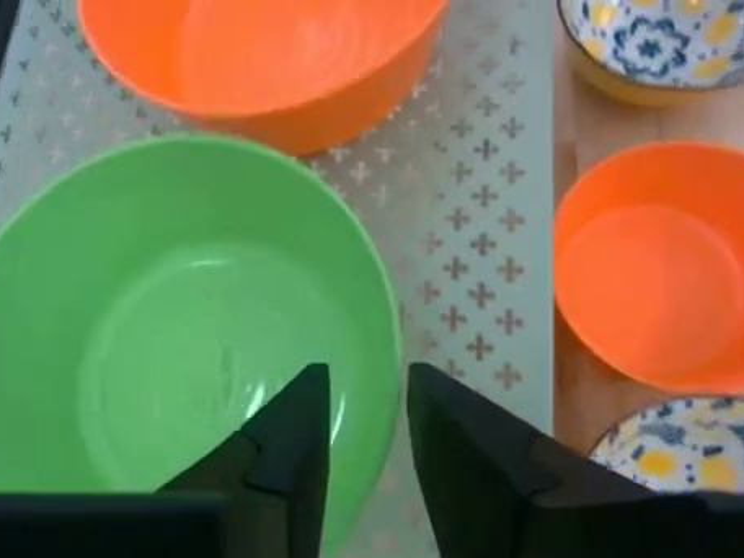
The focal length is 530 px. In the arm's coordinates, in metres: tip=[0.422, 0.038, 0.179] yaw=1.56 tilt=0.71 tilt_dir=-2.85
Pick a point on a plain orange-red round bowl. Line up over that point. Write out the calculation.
Plain orange-red round bowl: at (265, 59)
Spot straight below the gripper: (400, 416)
Gap right in the picture ≈ -0.039 m
Gap up in the picture ≈ 0.124 m
Picture right, in the arm's axes = (cos(yaw), sin(yaw)) = (cos(1.56), sin(1.56)) = (0.011, 1.000)
Picture up, in the arm's axes = (-sin(yaw), cos(yaw)) = (-1.000, 0.011)
Move = gap right * picture right + gap up * picture up = -0.039 * (0.011, 1.000) + 0.124 * (-1.000, 0.011) = (-0.124, -0.038) m
New position = tip + move = (0.422, 0.038) + (-0.124, -0.038) = (0.298, 0.000) m
Length of the move = sqrt((-0.124)^2 + (-0.038)^2) = 0.130 m
Already lined up (within 0.02 m)? 0.130 >= 0.02, so no
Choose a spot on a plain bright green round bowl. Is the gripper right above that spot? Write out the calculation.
Plain bright green round bowl: at (165, 333)
Spot straight below the gripper: (400, 416)
Gap right in the picture ≈ -0.072 m
Gap up in the picture ≈ 0.027 m
Picture right, in the arm's axes = (cos(yaw), sin(yaw)) = (cos(1.56), sin(1.56)) = (0.011, 1.000)
Picture up, in the arm's axes = (-sin(yaw), cos(yaw)) = (-1.000, 0.011)
Move = gap right * picture right + gap up * picture up = -0.072 * (0.011, 1.000) + 0.027 * (-1.000, 0.011) = (-0.028, -0.072) m
New position = tip + move = (0.422, 0.038) + (-0.028, -0.072) = (0.394, -0.034) m
Length of the move = sqrt((-0.028)^2 + (-0.072)^2) = 0.077 m
Lined up (within 0.02 m)? 0.077 >= 0.02, so no
